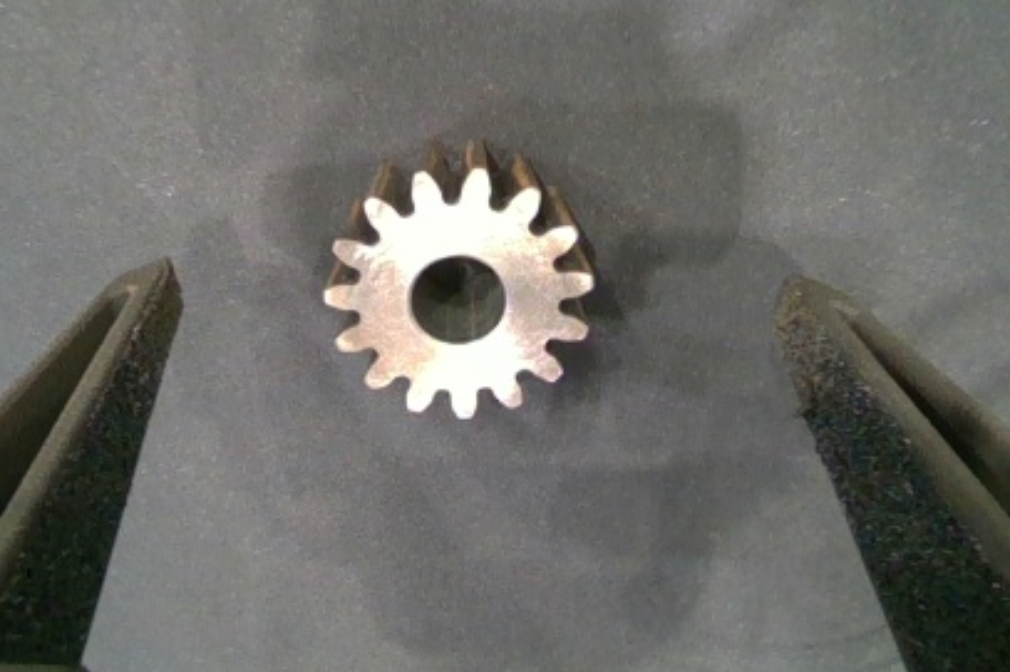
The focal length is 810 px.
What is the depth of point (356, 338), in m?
0.129
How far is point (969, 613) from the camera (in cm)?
7.9
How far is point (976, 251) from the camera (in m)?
0.145
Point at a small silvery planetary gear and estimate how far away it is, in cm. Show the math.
Pixel: (462, 278)
Opposite edges: (402, 375), (533, 173)
Apparent size = √((533 - 402)² + (375 - 173)²) = 241 px
True size ≈ 3.9 cm
Depth = focal length × true size / apparent size = 810 × 3.9 / 241 = 13.1 cm
